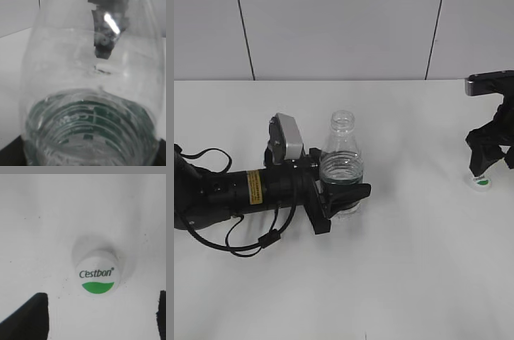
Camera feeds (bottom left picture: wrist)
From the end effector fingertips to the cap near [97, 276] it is 20 mm.
